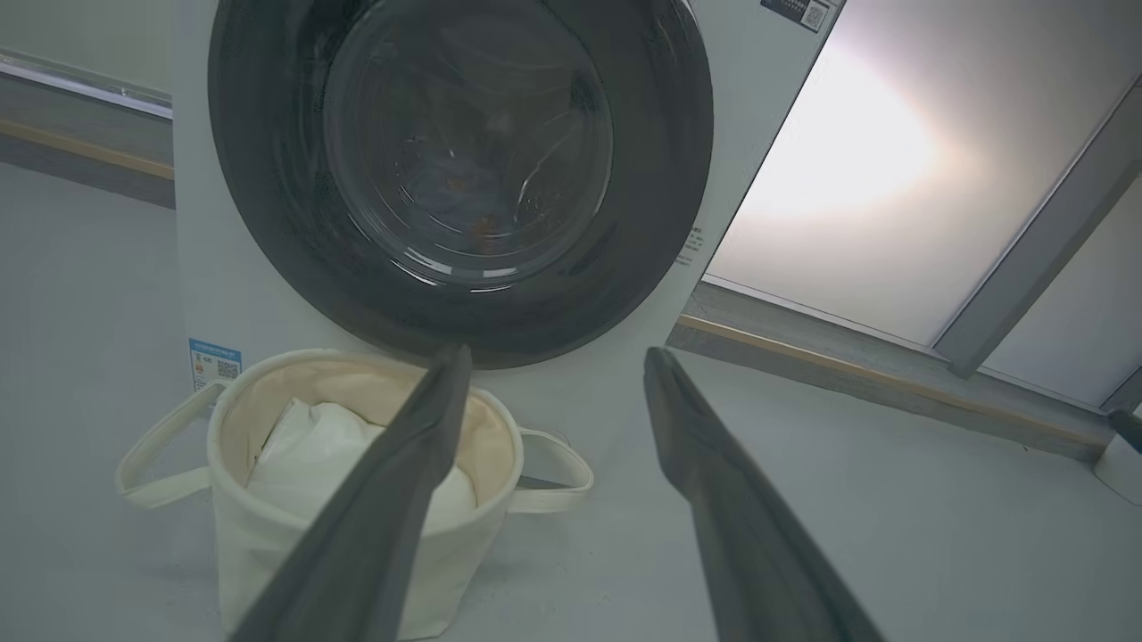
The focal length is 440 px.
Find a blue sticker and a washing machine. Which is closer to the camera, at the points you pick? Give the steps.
Blue sticker: at (216, 362), depth ≈ 57.3 cm
Washing machine: at (375, 206), depth ≈ 51.3 cm
Compare the depths: 51.3 < 57.3
Closer: washing machine
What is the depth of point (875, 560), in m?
0.813
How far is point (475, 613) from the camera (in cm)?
52.1
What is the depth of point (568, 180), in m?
0.485
